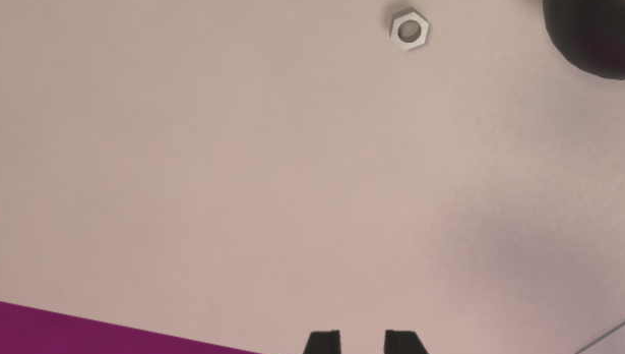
checking depth order, the nut located at column 417, row 36 or point column 510, row 350 nearer the camera?
Answer:
The nut located at column 417, row 36
Need depth of point column 491, row 183 from the camera. A rough figure will do. Spell it out.
Answer:
Thirty-five centimetres
Is point column 612, row 94 more distant from the camera than 64 centimetres? Answer yes or no.
Answer:
No
Which is farther away in this picture, point column 254, row 273 or point column 186, row 113?
Answer:
Point column 254, row 273
